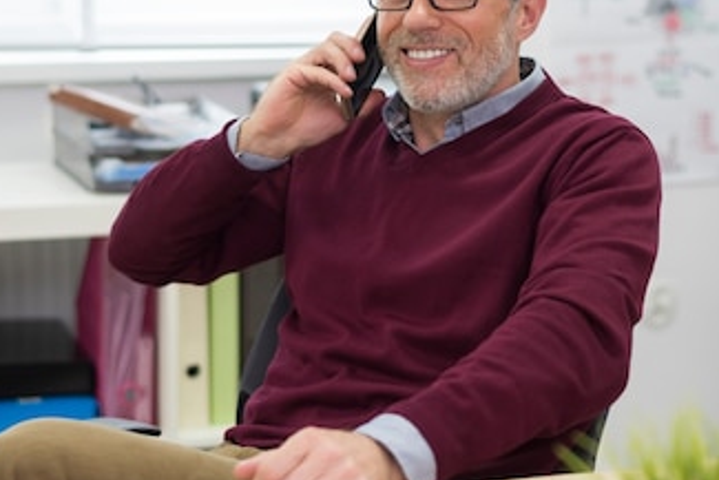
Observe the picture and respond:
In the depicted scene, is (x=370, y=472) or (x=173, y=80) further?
(x=173, y=80)

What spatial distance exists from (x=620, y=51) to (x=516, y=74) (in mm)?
1350

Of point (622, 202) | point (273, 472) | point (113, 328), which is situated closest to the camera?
point (273, 472)

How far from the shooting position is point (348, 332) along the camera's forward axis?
2268 mm

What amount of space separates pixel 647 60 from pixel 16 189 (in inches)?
50.3

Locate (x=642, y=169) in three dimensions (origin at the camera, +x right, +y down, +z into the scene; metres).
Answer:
(0.33, -0.08, 2.19)

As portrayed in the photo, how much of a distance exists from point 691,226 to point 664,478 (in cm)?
262

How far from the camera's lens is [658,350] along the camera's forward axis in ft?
12.6

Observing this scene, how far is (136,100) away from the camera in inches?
139

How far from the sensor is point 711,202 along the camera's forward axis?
12.6ft

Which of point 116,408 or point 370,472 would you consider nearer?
point 370,472

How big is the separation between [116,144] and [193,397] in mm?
447

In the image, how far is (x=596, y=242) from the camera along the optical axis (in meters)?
2.08

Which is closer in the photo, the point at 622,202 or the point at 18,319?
the point at 622,202

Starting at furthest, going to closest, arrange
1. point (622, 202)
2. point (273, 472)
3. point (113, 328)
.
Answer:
point (113, 328) → point (622, 202) → point (273, 472)

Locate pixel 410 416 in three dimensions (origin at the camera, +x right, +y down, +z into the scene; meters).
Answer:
(0.05, 0.17, 1.81)

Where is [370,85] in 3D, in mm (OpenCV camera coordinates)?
(14, -192, 2353)

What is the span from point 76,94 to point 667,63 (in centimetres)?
120

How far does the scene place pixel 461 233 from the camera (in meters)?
2.22

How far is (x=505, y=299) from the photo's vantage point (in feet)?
7.19

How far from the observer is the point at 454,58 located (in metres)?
2.29

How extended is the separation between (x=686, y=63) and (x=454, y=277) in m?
1.67

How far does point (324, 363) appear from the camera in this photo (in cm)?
227
